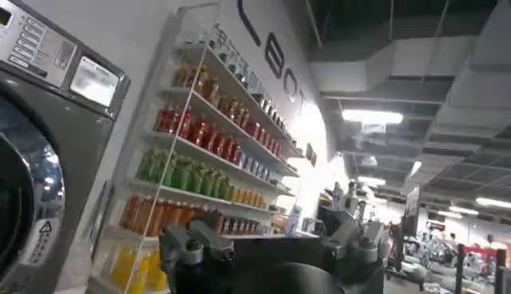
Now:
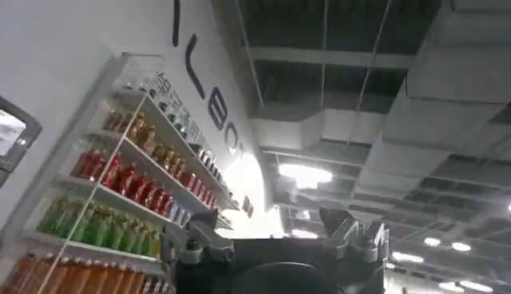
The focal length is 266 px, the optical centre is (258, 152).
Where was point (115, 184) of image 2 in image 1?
[190, 136]
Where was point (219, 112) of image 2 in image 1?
[276, 58]
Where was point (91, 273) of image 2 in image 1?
[181, 212]
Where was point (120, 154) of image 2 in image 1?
[190, 108]
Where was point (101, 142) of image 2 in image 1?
[172, 98]
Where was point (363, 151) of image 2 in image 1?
[443, 85]
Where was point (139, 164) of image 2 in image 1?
[208, 116]
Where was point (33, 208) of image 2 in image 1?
[130, 160]
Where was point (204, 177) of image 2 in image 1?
[267, 126]
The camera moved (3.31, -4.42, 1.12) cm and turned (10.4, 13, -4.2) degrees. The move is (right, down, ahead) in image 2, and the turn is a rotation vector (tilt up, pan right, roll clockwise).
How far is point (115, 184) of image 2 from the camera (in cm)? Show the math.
Same point in image 1: (190, 136)
Lens distortion: small
With the camera's turn undone = (190, 136) rotated by (-10.4, -13, 4.2) degrees = (120, 178)
Parallax in y = 178 - 184 = -6 px, too small to triangulate
Depth ~ 179.5 cm
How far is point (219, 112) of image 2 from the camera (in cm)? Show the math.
Same point in image 1: (276, 58)
Lens distortion: small
With the camera's turn undone = (276, 58) rotated by (-10.4, -13, 4.2) degrees = (221, 109)
Parallax in y = 109 - 112 = -3 px, too small to triangulate
Depth ~ 391.9 cm
